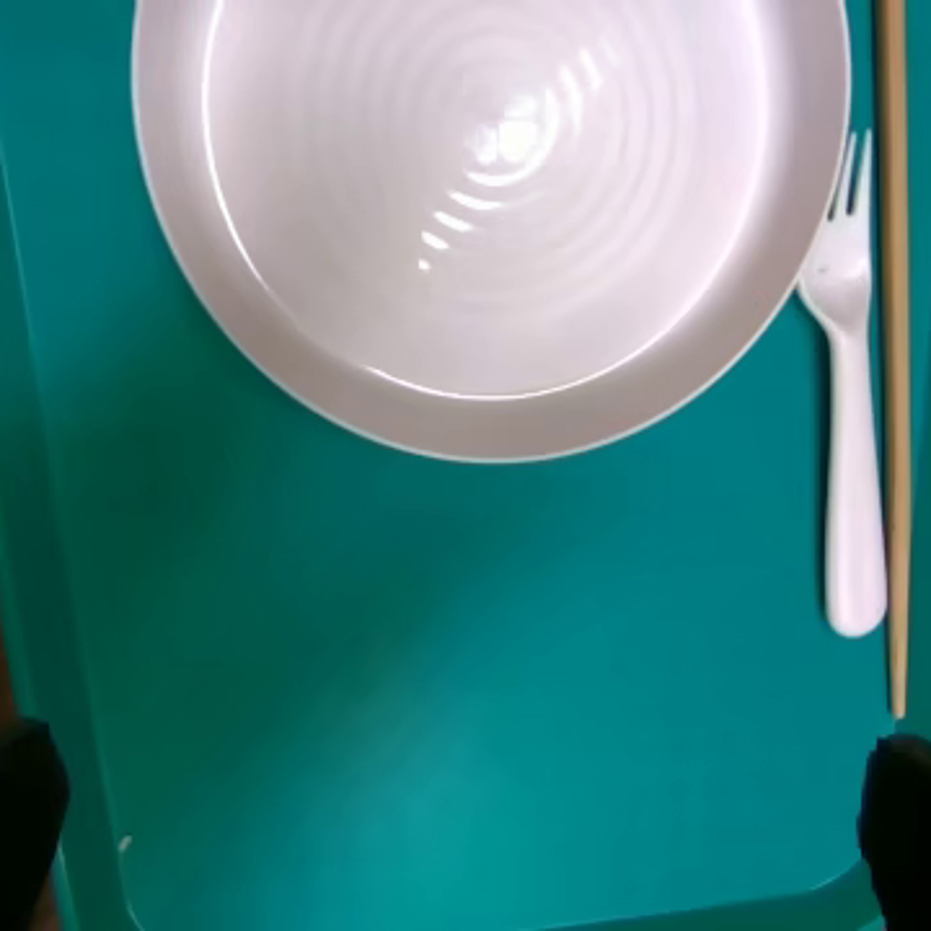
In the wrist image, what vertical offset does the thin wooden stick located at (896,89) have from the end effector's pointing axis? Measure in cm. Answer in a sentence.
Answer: Move 6.5 centimeters up.
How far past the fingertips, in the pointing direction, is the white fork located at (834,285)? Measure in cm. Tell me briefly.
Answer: About 17.9 centimeters along the axis.
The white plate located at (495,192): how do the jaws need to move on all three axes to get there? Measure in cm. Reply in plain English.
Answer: Estimate: 0.9 centimeters to the right, 3.8 centimeters up and 17.5 centimeters forward.
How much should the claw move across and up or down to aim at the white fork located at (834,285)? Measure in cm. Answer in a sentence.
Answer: Shift it 11.1 centimeters to the right and 1.1 centimeters up.
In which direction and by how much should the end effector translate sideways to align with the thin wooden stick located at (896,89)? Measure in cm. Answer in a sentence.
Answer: It comes to 12.5 centimeters to the right.
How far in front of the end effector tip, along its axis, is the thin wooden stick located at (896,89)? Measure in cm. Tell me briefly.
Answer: 19.4 centimeters more.
